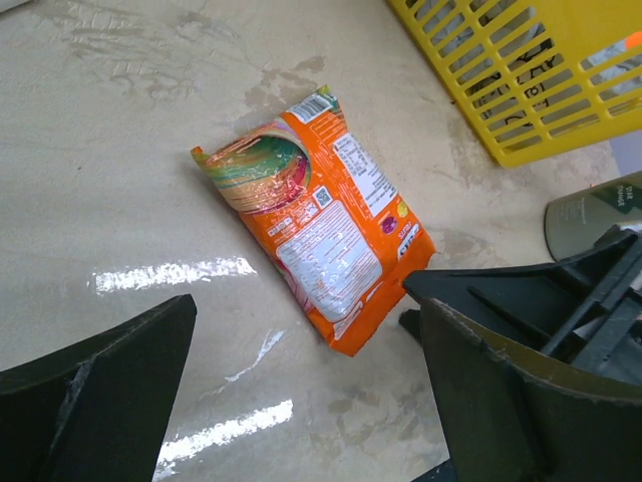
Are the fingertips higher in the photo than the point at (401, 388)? Yes.
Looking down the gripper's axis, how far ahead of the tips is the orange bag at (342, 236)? Looks like 9.4 cm.
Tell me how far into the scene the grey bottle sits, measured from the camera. Maybe 41.0 cm.
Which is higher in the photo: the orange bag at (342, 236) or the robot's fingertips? In the photo, the orange bag at (342, 236) appears higher than the robot's fingertips.
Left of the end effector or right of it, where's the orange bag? Right, I think.
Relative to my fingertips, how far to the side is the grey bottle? Just about 27.5 cm to the right.
